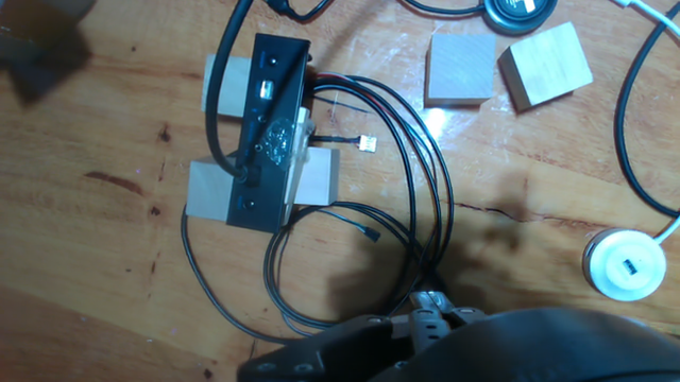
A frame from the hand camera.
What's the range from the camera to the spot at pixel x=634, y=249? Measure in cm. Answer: around 39.4 cm
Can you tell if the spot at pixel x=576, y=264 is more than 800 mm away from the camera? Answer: no
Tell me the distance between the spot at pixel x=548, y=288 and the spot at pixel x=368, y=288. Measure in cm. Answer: around 16.0 cm
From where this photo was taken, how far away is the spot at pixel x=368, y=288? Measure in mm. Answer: around 446 mm
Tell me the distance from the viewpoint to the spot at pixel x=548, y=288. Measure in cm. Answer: around 42.6 cm
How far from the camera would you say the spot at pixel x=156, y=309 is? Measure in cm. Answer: around 47.4 cm
